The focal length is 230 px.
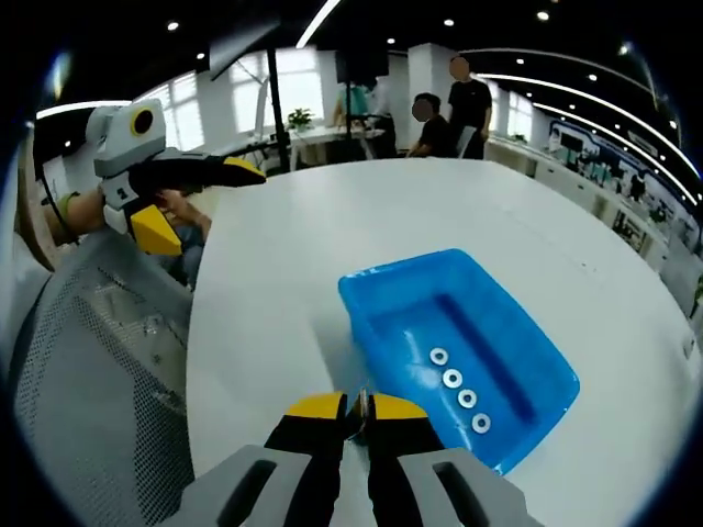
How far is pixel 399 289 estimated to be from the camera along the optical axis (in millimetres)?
202

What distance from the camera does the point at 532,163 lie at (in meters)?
2.408

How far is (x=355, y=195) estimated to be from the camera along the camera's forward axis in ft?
1.489

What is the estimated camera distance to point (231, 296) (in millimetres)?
243

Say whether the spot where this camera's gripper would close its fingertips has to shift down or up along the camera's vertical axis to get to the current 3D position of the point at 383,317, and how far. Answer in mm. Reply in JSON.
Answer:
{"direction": "up", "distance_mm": 29}

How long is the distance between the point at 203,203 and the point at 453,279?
3.516 meters

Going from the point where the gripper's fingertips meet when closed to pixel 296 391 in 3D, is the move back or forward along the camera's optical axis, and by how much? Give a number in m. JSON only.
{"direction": "forward", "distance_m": 0.037}

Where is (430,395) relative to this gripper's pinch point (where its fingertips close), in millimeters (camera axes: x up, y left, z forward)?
(-23, -52, 27)

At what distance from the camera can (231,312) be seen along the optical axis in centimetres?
22.5

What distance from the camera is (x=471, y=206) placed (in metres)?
0.415

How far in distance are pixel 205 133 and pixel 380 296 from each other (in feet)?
14.244

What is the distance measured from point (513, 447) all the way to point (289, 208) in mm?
477

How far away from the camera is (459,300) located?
0.207 metres

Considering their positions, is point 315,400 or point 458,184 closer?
point 315,400

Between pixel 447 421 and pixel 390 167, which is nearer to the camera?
pixel 447 421

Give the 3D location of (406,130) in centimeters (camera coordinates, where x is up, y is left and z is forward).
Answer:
(287.6, -99.0, 364.6)

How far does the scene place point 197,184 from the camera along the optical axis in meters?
0.183

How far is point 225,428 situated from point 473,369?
8.04 inches

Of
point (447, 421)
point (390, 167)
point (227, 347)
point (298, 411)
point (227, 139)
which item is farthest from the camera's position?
point (227, 139)

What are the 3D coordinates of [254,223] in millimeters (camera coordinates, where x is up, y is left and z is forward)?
(106, 180, 382)

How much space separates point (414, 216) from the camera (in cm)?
37.5

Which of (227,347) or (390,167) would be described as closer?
(227,347)

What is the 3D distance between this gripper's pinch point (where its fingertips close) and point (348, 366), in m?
0.055

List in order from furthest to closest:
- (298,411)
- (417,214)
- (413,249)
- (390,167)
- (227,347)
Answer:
(390,167), (417,214), (413,249), (227,347), (298,411)

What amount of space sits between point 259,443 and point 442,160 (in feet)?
3.108

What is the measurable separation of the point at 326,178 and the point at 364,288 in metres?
0.480

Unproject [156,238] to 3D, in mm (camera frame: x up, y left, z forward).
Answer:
(27, 125, 106)
